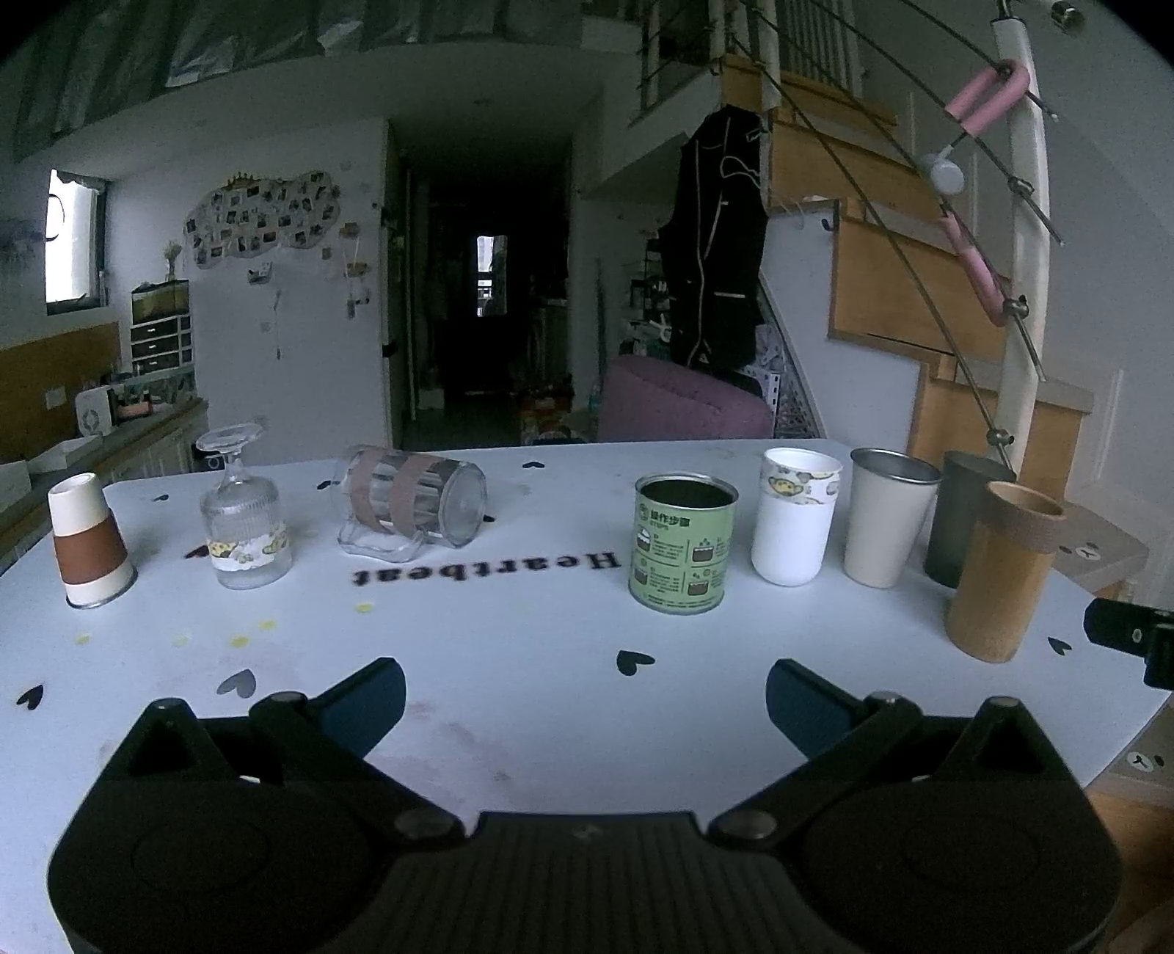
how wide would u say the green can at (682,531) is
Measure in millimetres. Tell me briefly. The real width of the green can at (682,531) is roughly 65 millimetres.
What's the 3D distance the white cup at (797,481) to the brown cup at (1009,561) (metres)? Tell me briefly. Straight-line distance, the white cup at (797,481) to the brown cup at (1009,561): 0.163 metres.
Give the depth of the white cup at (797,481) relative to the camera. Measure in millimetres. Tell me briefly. From where the picture was taken, the white cup at (797,481) is about 362 millimetres away.
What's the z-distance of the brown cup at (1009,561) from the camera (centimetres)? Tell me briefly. Looking through the camera, the brown cup at (1009,561) is about 28.2 centimetres away.
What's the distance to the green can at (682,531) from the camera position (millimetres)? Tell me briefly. From where the picture was taken, the green can at (682,531) is about 347 millimetres away.
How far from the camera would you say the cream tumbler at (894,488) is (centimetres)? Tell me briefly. The cream tumbler at (894,488) is at a depth of 36.1 centimetres.
